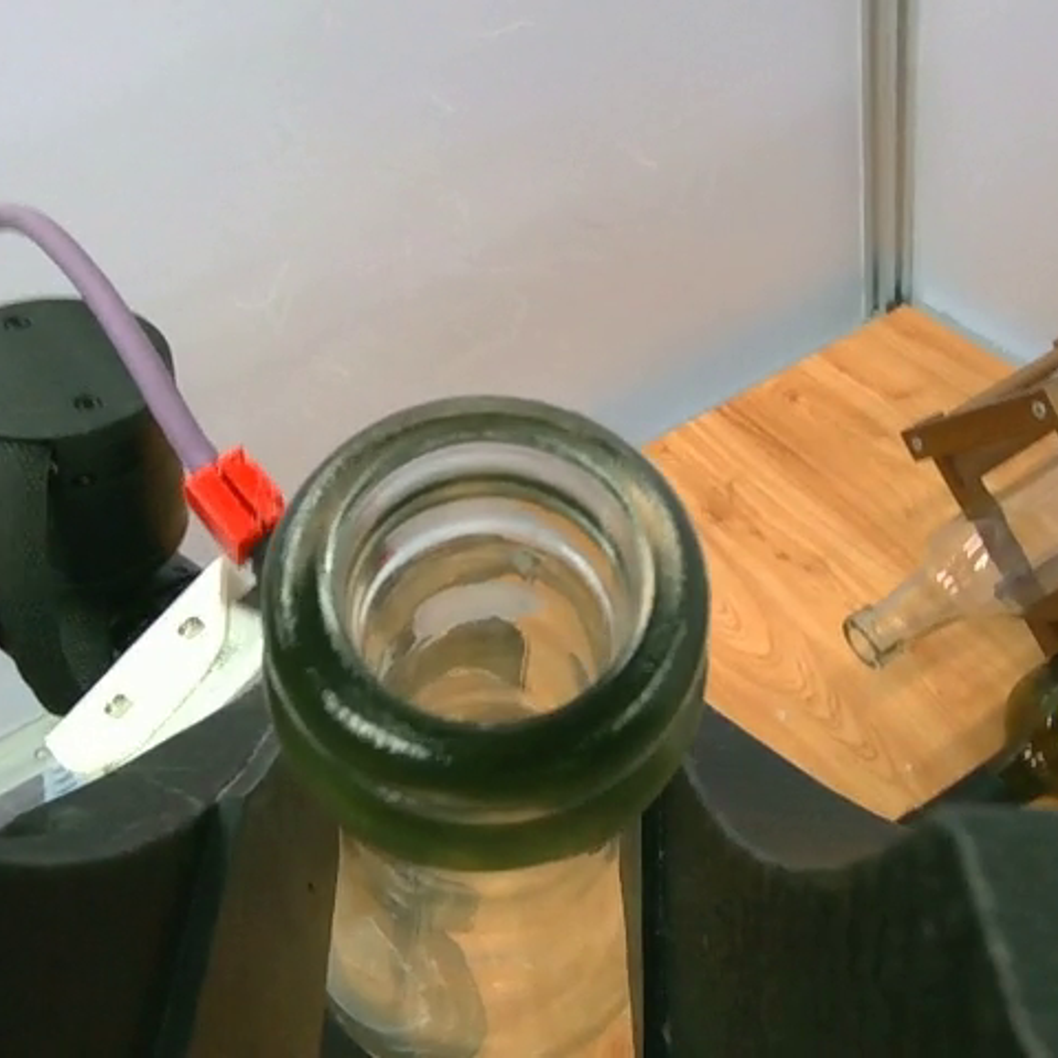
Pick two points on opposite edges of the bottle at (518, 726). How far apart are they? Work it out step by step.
Actual span ≈ 3.5 cm
Edges: (275, 729), (694, 724)
Apparent span = √((694 − 275)² + (729 − 724)²) = 419 px
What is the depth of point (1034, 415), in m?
0.44
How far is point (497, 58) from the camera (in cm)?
63.7
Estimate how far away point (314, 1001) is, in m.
0.12
